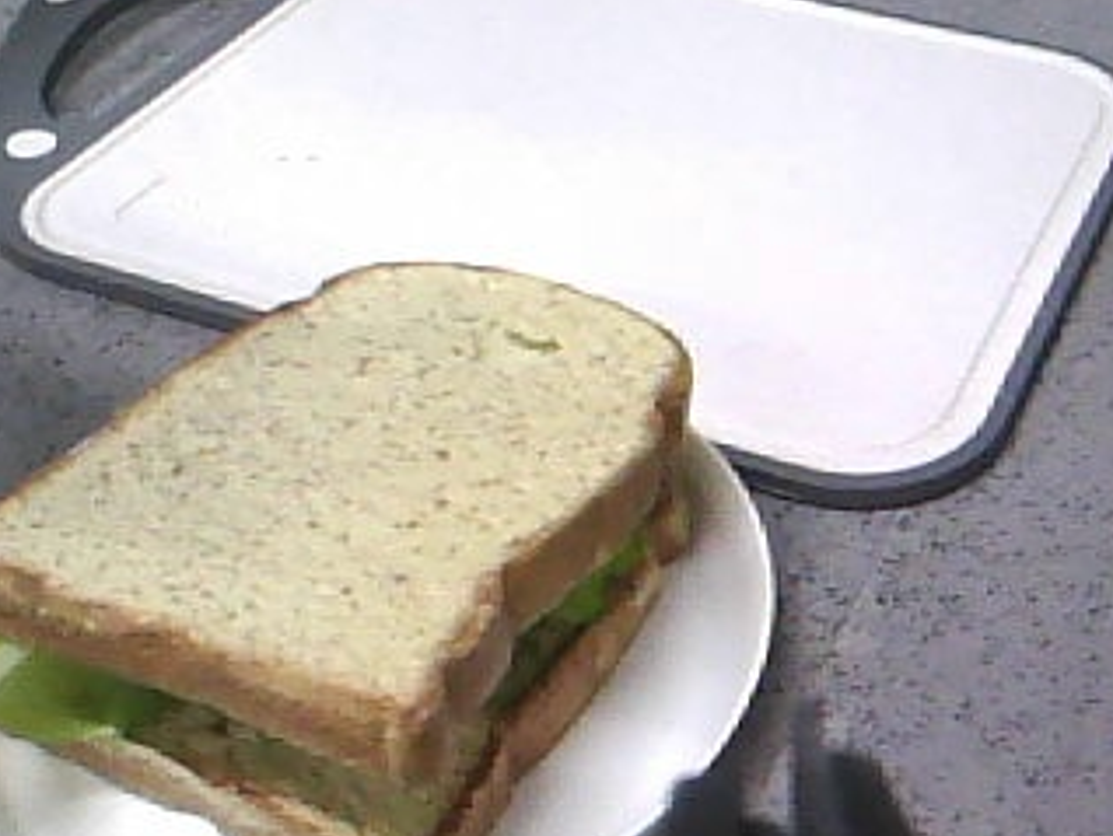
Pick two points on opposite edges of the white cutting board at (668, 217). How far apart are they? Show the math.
Actual span ≈ 35.6 cm
Opposite edges: (0, 74), (1060, 301)
Apparent span = sqrt((1060 - 0)^2 + (301 - 74)^2) = 1084 px
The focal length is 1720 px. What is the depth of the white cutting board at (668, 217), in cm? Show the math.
Distance = focal length * actual span / apparent span = 1720 * 35.6 / 1084 = 56.5 cm
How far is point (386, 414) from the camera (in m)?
0.37
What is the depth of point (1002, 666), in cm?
40.3
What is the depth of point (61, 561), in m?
0.33
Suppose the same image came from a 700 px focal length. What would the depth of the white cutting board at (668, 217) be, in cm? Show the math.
Distance = focal length * actual span / apparent span = 700 * 35.6 / 1084 = 23.0 cm
